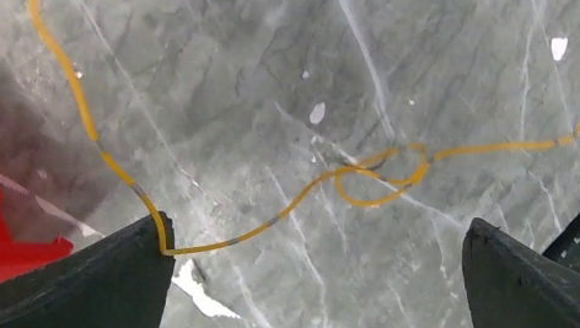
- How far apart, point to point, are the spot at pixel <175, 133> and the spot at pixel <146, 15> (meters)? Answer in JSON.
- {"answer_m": 0.041}
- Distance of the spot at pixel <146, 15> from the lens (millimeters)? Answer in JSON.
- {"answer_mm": 177}
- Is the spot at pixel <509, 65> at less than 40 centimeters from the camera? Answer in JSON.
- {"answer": true}
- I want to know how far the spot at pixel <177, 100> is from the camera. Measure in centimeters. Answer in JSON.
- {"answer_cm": 18.7}
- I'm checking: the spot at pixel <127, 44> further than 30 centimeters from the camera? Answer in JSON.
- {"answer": false}
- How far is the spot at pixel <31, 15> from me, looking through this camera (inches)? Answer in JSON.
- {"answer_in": 6.7}
